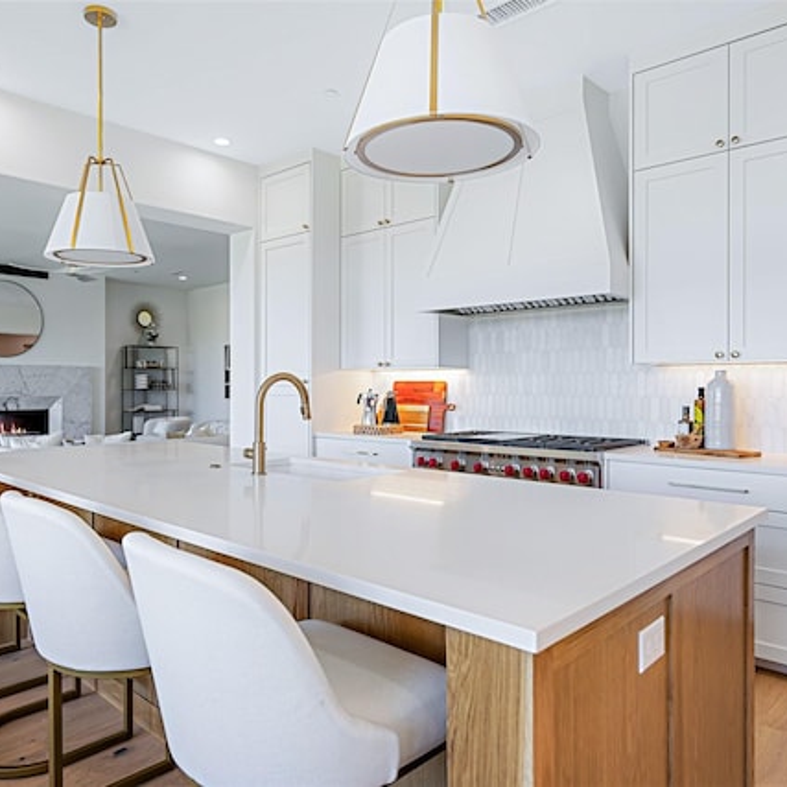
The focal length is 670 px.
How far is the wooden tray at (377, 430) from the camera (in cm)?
445.1
